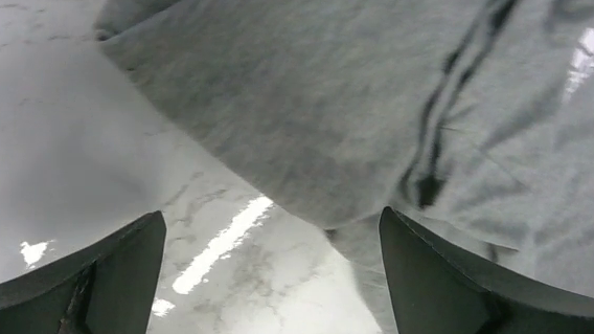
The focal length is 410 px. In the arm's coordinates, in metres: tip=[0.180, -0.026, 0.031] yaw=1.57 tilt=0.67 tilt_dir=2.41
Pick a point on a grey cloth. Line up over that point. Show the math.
Grey cloth: pixel (379, 64)
Where the gripper would land: (240, 193)
Offset right in the picture ≈ 0.063 m
Offset up in the picture ≈ 0.049 m
Picture right, in the arm's axes = (cos(yaw), sin(yaw)) = (cos(1.57), sin(1.57)) = (0.001, 1.000)
Picture up, in the arm's axes = (-sin(yaw), cos(yaw)) = (-1.000, 0.001)
Move = offset right × picture right + offset up × picture up = 0.063 × (0.001, 1.000) + 0.049 × (-1.000, 0.001) = (-0.049, 0.063) m
New position = tip + move = (0.180, -0.026) + (-0.049, 0.063) = (0.131, 0.037) m
Distance to move = √((-0.049)² + 0.063²) = 0.080 m
Lined up already (within 0.02 m)? 0.080 ≥ 0.02, so no
